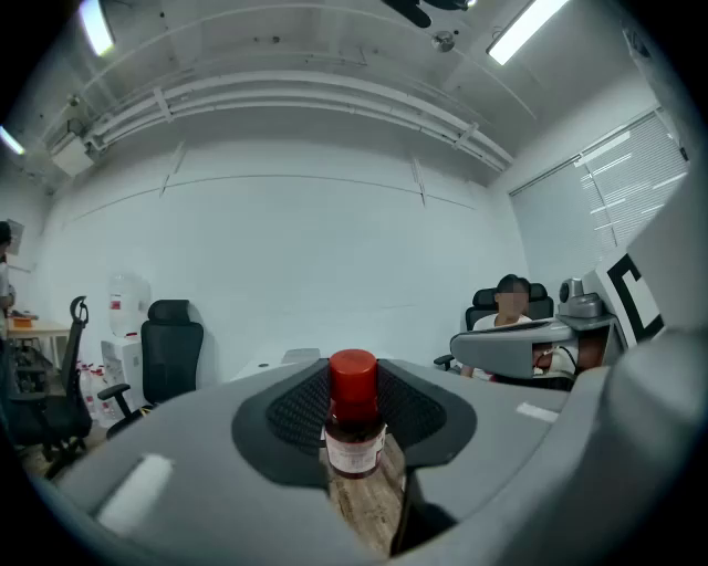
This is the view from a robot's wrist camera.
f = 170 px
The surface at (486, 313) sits 127 centimetres from the camera.
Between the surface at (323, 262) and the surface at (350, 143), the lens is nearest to the surface at (323, 262).
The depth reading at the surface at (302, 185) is 121 centimetres.
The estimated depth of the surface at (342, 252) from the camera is 121 centimetres.
